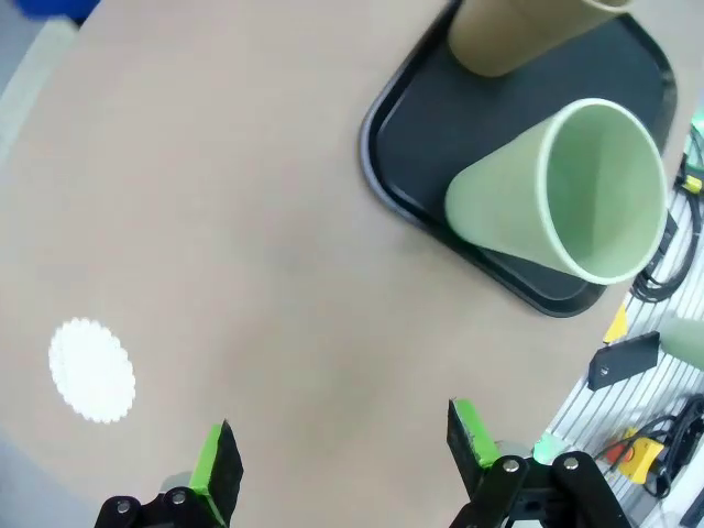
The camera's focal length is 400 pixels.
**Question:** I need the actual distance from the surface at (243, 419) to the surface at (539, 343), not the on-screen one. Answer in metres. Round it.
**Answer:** It comes to 0.27 metres.

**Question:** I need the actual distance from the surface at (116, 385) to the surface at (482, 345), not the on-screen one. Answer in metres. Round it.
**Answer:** It comes to 0.32 metres.

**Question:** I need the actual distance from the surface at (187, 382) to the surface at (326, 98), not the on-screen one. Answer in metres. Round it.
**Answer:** It comes to 0.25 metres.

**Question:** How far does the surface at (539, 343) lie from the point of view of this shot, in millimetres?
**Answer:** Close to 331 millimetres.

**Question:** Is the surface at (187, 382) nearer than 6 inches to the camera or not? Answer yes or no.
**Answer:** No.

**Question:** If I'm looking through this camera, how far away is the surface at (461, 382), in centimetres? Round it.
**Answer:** The depth is 33 centimetres.

